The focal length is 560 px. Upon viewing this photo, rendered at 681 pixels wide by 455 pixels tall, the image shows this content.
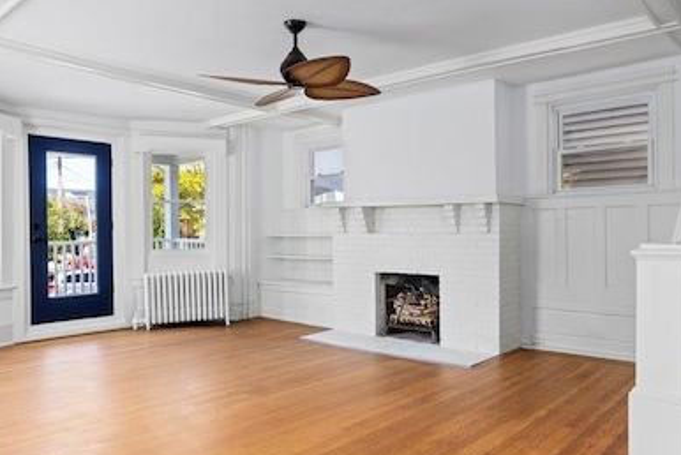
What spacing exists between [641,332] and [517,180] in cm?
314

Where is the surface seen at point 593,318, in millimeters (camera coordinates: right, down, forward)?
(2257, 818, 5078)

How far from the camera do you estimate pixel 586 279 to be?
5.14m

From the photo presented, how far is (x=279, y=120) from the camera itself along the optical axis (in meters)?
7.03

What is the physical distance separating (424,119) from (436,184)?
67 cm

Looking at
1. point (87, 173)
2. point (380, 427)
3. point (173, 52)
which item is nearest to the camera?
point (380, 427)

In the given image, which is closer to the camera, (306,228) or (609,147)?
(609,147)

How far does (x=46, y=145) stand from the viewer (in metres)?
6.29

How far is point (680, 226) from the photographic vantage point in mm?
2675

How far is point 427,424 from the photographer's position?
331cm

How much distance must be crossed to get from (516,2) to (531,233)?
2.46 meters

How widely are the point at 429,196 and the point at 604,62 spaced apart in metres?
1.87

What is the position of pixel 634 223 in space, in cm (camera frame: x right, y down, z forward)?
(250, -3, 489)

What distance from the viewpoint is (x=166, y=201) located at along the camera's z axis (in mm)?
7215

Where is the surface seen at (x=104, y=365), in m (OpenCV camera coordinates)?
(-2.05, 1.21, 4.79)

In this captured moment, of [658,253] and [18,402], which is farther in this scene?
[18,402]

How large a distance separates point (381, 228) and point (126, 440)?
11.9 feet

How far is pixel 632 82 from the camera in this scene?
4.90 metres

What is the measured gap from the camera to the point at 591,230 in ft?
16.8

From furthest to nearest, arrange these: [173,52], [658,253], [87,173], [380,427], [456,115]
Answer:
[87,173]
[456,115]
[173,52]
[380,427]
[658,253]

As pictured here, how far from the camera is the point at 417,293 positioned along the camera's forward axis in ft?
19.8

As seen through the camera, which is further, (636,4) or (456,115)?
(456,115)

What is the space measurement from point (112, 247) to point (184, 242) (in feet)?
3.00
